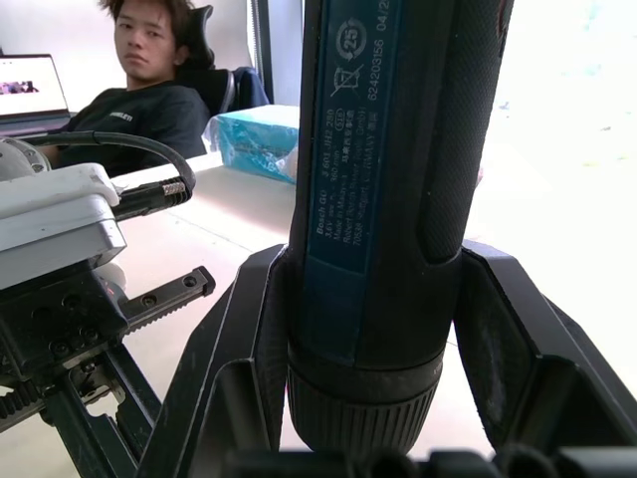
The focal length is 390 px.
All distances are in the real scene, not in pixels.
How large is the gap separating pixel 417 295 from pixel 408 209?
0.68 inches

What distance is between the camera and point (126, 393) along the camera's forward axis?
0.145 metres

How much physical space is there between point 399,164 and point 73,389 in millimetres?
145

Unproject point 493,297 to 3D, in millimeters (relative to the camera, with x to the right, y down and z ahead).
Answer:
(31, 11, 68)

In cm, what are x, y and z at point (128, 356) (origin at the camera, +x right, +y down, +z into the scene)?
(-7.7, 4.9, 15.7)

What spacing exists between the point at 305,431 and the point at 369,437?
0.054 ft

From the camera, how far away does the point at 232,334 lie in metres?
0.063

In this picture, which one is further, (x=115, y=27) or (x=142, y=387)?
(x=115, y=27)

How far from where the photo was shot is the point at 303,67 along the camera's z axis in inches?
2.69

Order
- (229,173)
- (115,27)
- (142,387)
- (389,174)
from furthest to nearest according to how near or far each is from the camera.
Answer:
(115,27), (229,173), (142,387), (389,174)

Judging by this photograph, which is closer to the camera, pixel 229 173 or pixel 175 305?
pixel 175 305

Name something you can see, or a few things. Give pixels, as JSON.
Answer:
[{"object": "seated person", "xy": [149, 94]}, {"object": "open laptop", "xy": [29, 90]}]

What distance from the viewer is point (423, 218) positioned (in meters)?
0.066

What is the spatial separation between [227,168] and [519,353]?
2.141 ft

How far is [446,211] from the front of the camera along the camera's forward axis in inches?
2.64

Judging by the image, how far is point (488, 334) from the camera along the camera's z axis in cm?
6.9

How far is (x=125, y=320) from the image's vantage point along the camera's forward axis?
15.6 cm

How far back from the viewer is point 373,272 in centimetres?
7.1
